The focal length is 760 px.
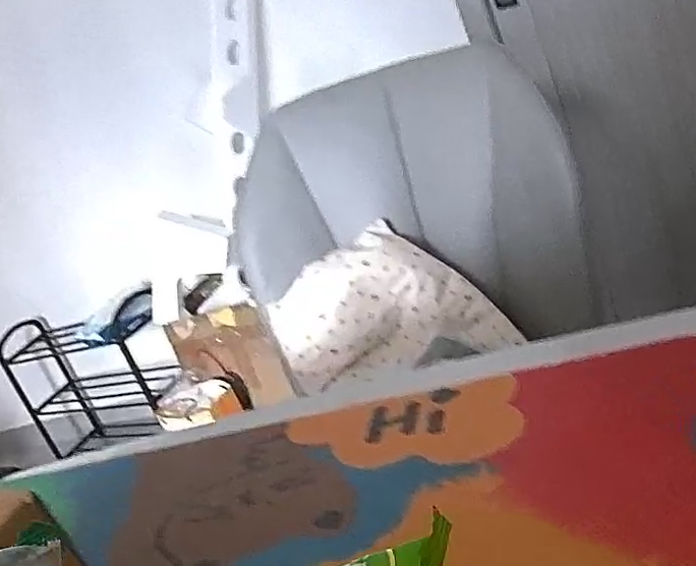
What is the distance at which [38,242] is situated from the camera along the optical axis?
234.6cm

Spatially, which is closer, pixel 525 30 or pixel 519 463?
pixel 519 463

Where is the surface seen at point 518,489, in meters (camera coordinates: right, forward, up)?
(0.083, 0.354, -0.099)

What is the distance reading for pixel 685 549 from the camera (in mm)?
274

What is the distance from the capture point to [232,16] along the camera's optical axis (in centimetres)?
186.9

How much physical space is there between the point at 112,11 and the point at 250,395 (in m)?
1.14

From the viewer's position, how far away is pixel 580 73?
1.75 m

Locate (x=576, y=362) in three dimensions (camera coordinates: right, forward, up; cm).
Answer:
(13.9, 44.6, -4.6)

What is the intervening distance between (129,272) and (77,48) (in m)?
0.71

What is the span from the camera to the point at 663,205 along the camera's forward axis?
5.983 ft

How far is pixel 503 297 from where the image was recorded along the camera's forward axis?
100.1 centimetres

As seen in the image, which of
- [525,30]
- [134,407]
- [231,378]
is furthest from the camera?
[134,407]

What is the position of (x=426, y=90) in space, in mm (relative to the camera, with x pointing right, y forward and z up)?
(106, 1022, 268)

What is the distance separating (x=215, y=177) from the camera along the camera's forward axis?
2.06 metres

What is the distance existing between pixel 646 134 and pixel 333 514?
5.398ft

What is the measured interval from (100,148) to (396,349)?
1501mm

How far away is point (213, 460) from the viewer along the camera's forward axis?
499 mm

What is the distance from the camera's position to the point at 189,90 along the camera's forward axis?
2.01 metres

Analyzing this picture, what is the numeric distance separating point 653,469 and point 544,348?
156 mm

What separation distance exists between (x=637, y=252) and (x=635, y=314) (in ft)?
0.58

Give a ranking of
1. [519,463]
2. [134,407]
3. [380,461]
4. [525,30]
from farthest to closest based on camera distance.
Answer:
[134,407], [525,30], [380,461], [519,463]

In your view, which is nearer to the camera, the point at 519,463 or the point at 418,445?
the point at 519,463
